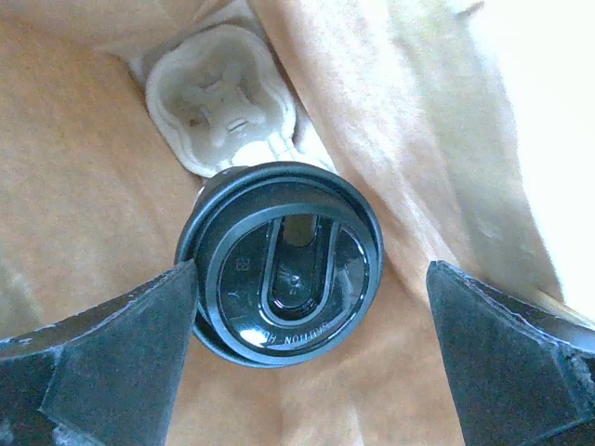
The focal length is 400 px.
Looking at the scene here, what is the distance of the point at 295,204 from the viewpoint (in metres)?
0.142

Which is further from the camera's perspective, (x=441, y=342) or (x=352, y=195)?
(x=352, y=195)

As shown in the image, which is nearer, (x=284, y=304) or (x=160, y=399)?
(x=160, y=399)

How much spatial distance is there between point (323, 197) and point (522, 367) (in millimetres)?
87

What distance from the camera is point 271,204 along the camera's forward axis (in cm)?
14.2

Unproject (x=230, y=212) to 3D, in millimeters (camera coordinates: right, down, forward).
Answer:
(-24, -4, 146)

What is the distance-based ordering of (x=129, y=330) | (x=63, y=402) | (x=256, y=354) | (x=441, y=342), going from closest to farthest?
1. (x=63, y=402)
2. (x=129, y=330)
3. (x=441, y=342)
4. (x=256, y=354)

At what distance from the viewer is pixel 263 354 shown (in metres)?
0.155

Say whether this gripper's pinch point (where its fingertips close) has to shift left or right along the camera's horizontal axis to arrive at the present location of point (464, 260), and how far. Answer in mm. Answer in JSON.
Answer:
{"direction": "right", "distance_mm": 63}

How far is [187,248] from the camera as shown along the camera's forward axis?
151 millimetres

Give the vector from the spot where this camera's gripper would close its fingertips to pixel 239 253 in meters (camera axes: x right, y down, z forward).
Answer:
(-0.027, -0.006, 0.000)

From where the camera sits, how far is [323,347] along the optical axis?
16.0 centimetres

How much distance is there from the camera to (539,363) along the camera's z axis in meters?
0.073

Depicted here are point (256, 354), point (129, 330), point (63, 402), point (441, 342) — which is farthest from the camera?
point (256, 354)

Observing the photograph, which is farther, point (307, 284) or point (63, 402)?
point (307, 284)

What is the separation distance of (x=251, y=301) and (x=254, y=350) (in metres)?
0.019

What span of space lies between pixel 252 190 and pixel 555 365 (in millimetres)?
109

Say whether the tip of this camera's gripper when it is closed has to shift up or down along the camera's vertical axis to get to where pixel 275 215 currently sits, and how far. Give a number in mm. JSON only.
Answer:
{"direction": "up", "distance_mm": 20}

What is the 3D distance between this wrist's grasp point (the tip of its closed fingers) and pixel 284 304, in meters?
0.021

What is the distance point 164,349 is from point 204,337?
0.040 metres

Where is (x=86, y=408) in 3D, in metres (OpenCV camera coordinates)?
(-0.040, 0.035, 0.078)

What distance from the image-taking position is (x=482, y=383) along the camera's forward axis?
9.8 centimetres

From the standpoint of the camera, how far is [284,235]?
15.5 cm

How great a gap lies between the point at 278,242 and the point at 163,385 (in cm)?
6.2

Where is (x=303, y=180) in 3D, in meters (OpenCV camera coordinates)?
(0.002, -0.016, 0.153)

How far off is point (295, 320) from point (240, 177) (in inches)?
2.30

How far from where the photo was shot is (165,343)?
117 mm
